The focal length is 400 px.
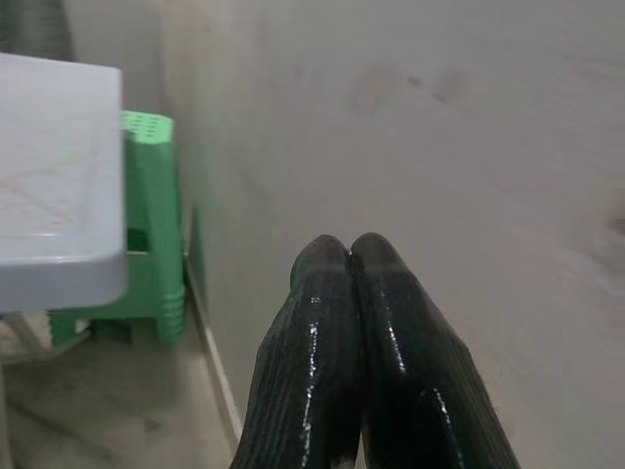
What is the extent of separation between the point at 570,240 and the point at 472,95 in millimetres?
116

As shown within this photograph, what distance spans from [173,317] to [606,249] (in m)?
0.987

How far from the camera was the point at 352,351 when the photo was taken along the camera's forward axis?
62mm

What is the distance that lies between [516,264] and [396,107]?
171mm

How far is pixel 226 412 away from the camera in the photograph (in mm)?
897

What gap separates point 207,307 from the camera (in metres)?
1.070

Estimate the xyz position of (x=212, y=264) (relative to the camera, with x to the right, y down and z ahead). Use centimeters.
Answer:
(-25.5, 9.1, 101.5)

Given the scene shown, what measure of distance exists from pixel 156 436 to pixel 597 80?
3.255 ft

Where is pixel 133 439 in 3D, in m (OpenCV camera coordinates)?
(-0.392, 0.461, 0.864)

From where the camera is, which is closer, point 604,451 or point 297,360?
point 297,360

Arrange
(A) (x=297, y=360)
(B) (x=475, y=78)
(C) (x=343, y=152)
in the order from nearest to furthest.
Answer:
1. (A) (x=297, y=360)
2. (B) (x=475, y=78)
3. (C) (x=343, y=152)

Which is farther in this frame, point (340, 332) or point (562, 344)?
point (562, 344)

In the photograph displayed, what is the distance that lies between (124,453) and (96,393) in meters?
0.165

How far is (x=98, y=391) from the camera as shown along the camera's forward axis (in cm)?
93.1

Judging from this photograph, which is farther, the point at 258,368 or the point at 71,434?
the point at 71,434

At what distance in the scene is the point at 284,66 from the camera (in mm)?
578

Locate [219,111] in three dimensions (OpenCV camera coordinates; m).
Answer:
(-0.222, -0.278, 0.945)

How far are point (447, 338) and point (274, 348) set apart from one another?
0.028m

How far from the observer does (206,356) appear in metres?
1.042

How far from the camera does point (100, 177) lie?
14.99 inches

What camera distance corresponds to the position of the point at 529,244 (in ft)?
0.762

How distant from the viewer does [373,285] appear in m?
0.071

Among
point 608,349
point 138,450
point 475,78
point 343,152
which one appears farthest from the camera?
point 138,450
